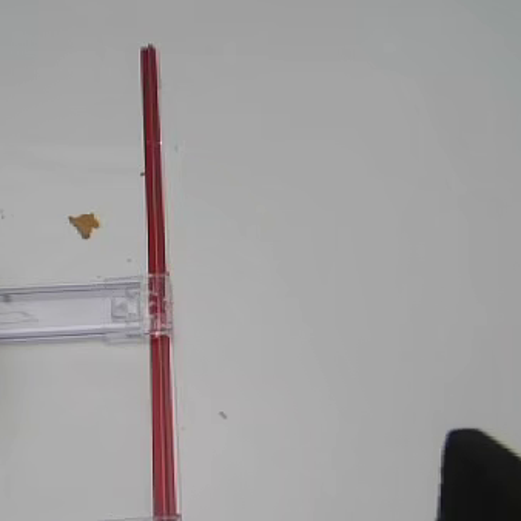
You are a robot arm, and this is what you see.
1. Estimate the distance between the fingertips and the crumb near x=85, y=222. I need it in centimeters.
I'd put it at 33.7 cm.
